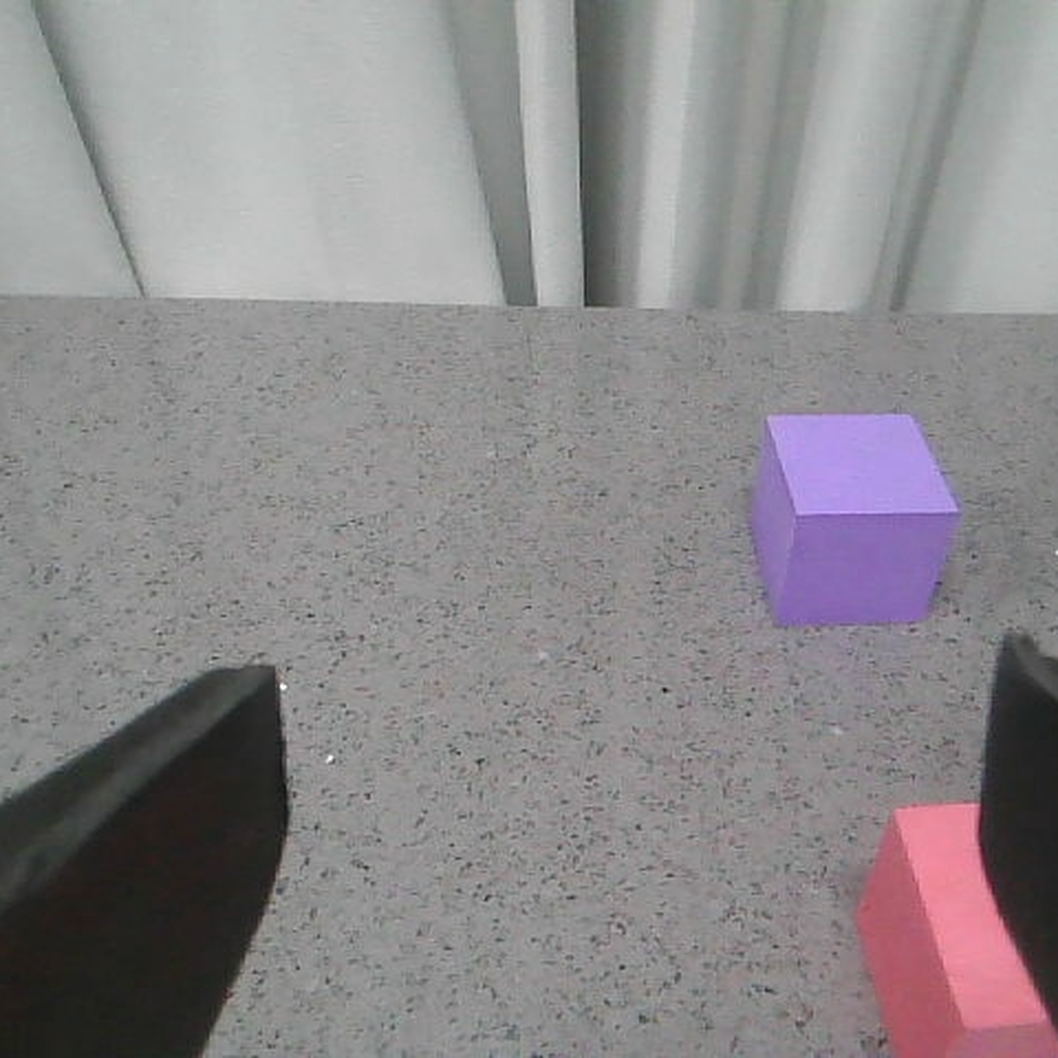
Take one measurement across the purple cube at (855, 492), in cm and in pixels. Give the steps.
Real size ≈ 8.3 cm
Edge pixels: (855, 415), (855, 622)
Size in pixels = 622 − 415 = 207 px
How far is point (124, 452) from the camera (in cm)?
49.3
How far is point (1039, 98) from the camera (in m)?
0.56
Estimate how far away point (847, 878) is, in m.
0.34
